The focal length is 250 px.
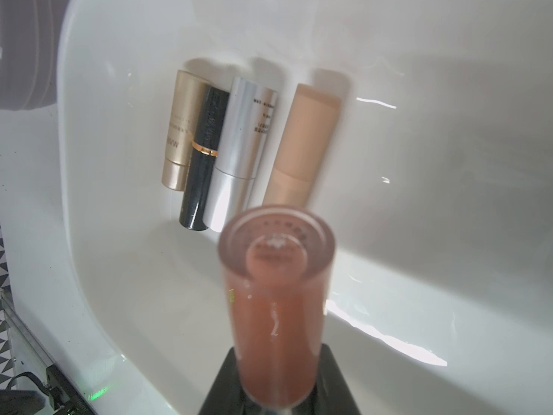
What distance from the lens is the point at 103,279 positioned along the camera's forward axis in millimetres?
147

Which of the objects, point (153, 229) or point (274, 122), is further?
point (153, 229)

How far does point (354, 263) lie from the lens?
13.1cm

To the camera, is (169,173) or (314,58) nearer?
(314,58)

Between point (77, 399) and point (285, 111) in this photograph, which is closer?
point (285, 111)

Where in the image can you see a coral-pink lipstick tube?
[275,307]

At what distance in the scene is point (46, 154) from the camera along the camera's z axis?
0.27 meters

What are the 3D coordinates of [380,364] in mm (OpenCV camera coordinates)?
(54, 76, 134)

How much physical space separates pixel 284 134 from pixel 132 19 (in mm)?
83

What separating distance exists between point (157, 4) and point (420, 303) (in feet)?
0.57

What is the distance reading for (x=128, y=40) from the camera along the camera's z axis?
11.6cm

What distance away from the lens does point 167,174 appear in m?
0.15

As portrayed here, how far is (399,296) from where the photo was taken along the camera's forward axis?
4.88 inches

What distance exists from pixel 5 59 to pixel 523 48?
0.799ft

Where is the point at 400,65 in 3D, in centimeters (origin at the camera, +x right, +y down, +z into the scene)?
(4.9, -5.3, 10.5)

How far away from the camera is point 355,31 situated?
0.11m

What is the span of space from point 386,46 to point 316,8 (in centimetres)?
3.5

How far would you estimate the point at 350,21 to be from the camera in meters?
0.11
